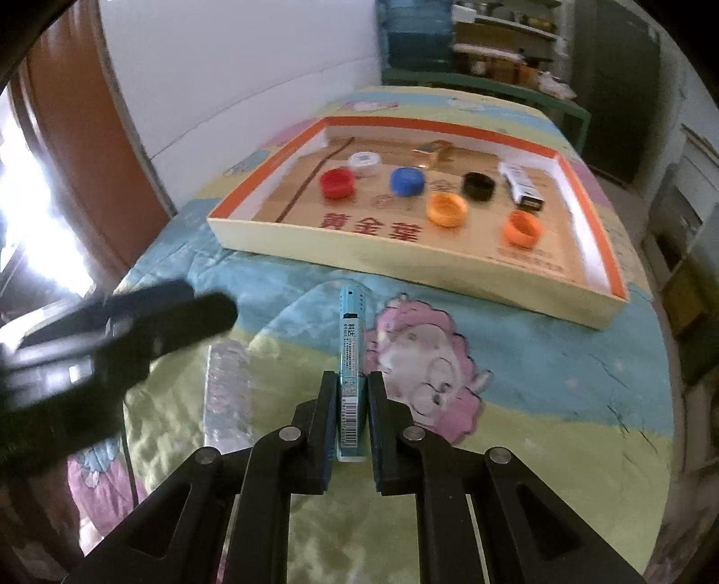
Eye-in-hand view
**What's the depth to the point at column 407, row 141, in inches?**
11.3

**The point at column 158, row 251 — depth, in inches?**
8.9

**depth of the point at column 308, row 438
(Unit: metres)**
0.080

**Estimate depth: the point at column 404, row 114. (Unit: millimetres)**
374

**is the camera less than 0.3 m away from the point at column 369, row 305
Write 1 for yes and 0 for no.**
1

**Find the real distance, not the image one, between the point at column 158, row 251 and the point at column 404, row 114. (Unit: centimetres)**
41.3

